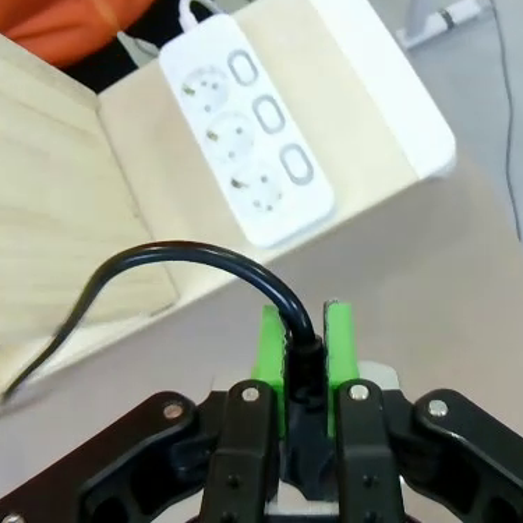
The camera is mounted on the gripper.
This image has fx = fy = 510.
Question: Teleop here, how wide is the white power strip so I can set the jaws (m)?
Answer: about 0.067 m

Question: Compute the depth of the white power strip in camera coordinates. Give it in m.
Answer: about 0.357 m

